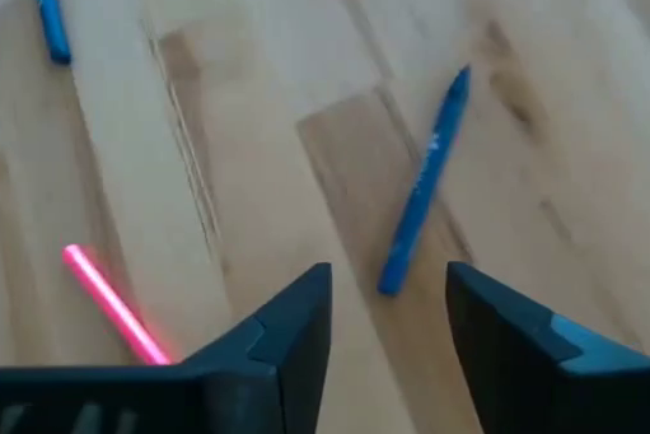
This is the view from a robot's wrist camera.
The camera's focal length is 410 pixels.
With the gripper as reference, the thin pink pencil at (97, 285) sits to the left.
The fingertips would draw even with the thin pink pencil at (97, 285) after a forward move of 46 millimetres.
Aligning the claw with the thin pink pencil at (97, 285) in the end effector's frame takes 114 millimetres to the left and 31 millimetres down.
